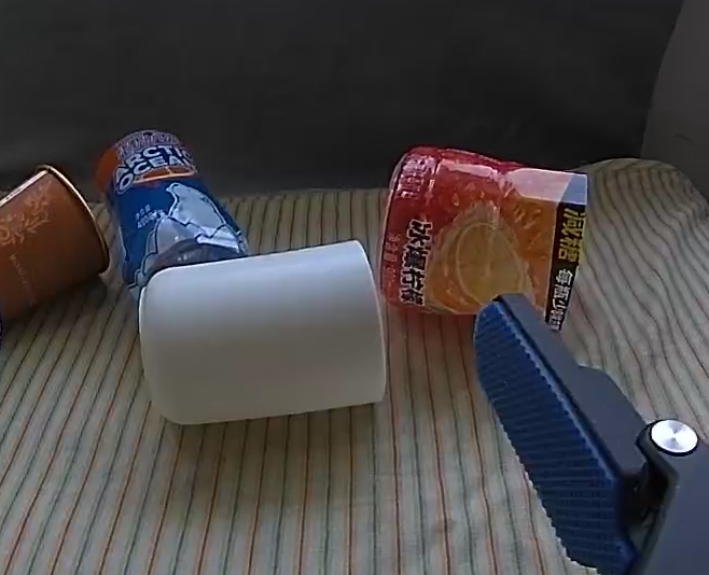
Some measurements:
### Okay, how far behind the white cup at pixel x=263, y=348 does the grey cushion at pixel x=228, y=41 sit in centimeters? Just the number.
17.4

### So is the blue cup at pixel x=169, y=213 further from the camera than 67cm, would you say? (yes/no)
no

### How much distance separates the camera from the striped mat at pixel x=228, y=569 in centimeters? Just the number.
23.8

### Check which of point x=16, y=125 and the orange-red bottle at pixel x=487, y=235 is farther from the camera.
point x=16, y=125

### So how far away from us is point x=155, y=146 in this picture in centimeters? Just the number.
37.7

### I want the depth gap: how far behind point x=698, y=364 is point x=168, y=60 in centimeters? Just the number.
13.0

